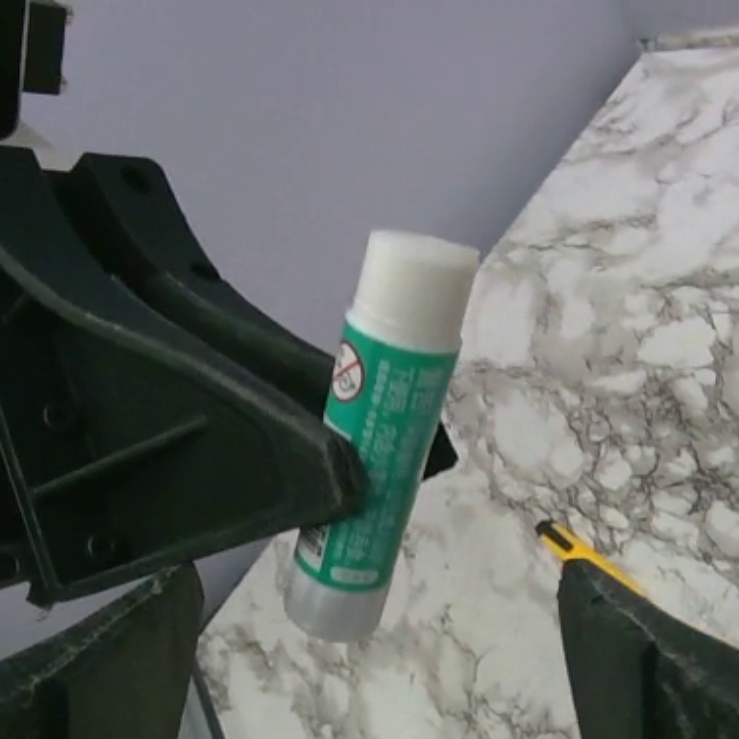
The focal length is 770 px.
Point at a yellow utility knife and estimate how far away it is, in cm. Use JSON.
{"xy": [561, 540], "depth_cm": 48.6}
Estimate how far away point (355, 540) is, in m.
0.131
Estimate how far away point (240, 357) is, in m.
0.159
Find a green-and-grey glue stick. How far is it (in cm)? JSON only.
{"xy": [404, 322], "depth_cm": 11.6}
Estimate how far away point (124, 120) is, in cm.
59.7
